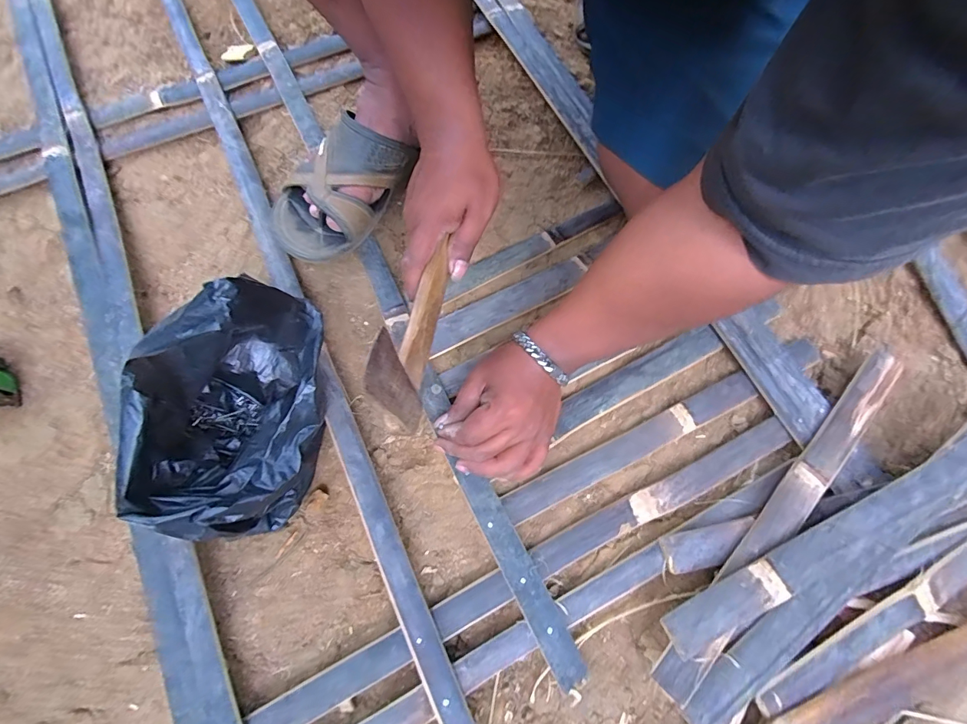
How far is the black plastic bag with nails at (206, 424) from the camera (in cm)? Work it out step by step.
Edge pixels: (220, 278), (220, 537)
Physical span ≈ 21.3 cm
Apparent span = 537 - 278 = 259 px
Focal length ≈ 430 px
Depth = focal length · physical span / apparent span = 430 · 21.3 / 259 = 35.4 cm
